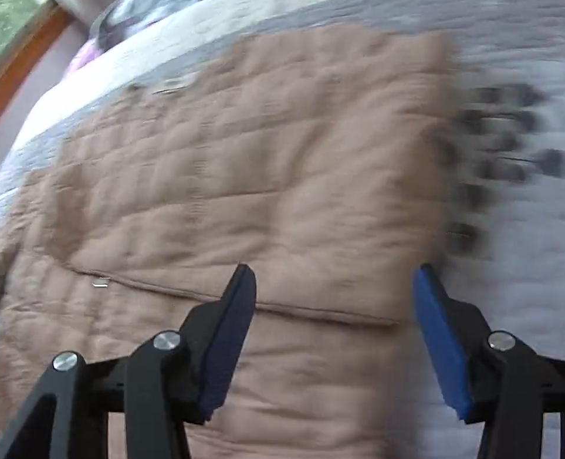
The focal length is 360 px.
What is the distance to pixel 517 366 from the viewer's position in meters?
0.06

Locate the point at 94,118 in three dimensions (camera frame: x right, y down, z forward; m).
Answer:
(-0.272, -0.145, 0.444)

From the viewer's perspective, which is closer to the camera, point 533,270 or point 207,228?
point 533,270

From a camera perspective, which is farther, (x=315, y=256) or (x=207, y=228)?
(x=207, y=228)

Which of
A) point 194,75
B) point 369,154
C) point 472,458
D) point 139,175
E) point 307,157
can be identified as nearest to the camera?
point 472,458

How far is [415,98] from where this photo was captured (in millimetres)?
201

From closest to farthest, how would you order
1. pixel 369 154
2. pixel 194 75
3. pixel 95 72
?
pixel 369 154
pixel 194 75
pixel 95 72

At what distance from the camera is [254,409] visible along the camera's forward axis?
0.18 m

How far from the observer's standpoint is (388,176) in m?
0.19

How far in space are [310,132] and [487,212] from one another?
135 millimetres

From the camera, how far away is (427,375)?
0.17m

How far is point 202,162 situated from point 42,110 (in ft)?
2.51

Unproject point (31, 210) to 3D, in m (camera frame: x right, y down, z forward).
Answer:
(-0.362, -0.014, 0.424)

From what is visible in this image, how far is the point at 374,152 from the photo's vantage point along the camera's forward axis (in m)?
0.21

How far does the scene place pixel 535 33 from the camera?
22.1 centimetres

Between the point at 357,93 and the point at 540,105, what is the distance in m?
0.14

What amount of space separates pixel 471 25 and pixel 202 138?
10.33 inches

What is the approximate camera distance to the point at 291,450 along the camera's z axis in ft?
0.54

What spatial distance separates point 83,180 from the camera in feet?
1.26

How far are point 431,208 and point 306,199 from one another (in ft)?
0.27

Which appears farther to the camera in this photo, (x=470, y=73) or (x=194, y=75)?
(x=194, y=75)

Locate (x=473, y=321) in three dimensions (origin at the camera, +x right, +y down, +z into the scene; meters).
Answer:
(0.049, 0.025, 0.082)

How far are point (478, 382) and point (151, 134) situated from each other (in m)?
0.37
